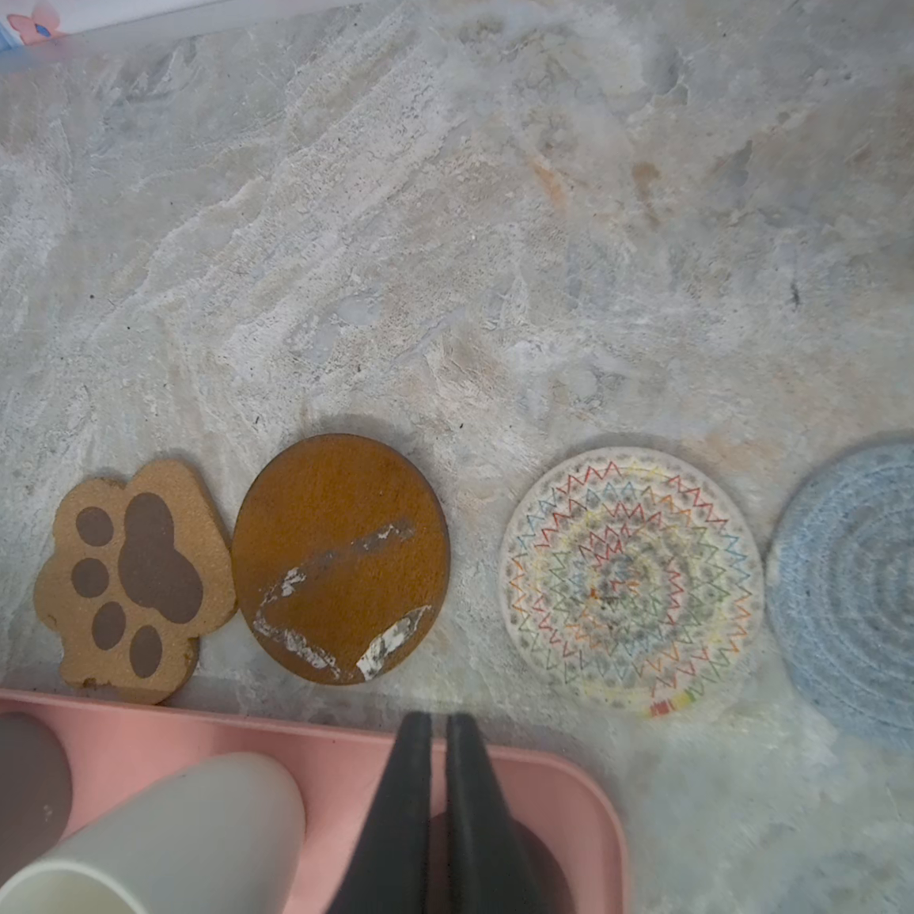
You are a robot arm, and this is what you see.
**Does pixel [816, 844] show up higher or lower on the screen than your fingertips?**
Pixel [816, 844] is lower in the image.

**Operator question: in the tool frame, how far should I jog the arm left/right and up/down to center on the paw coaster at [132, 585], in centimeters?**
In the end effector's frame, pointing the fingers straight at the paw coaster at [132, 585] calls for a shift of 16.9 centimeters to the left and 10.6 centimeters down.

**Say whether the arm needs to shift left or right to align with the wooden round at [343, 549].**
Left for the wooden round at [343, 549].

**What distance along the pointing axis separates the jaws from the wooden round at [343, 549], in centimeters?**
Estimated 14.5 centimeters.

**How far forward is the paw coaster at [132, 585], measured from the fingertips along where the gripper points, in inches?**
Estimated 6.3 inches.

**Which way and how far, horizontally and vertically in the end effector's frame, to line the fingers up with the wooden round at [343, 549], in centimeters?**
Move 5.1 centimeters to the left and 7.1 centimeters down.

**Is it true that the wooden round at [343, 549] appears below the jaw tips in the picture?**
No.

